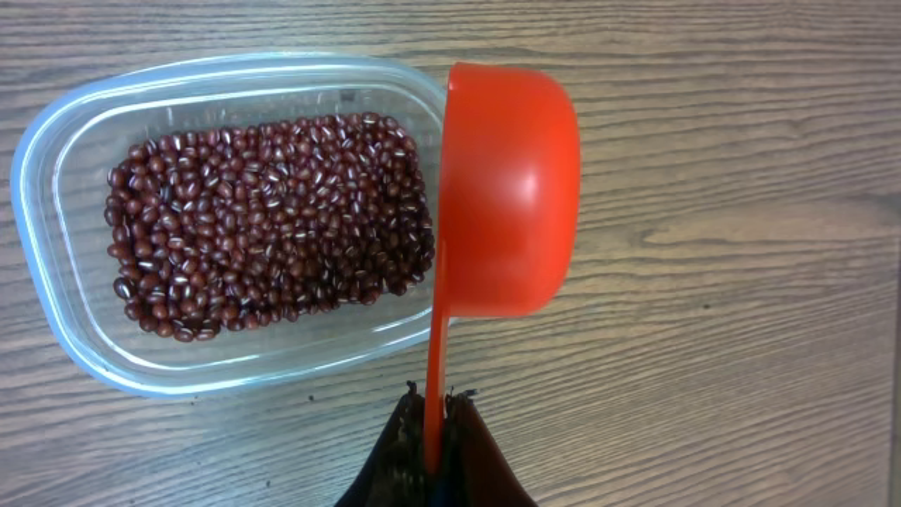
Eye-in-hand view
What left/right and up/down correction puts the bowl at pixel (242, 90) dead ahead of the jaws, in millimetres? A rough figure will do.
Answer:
left: 75; up: 56
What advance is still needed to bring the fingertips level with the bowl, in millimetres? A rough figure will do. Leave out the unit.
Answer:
102
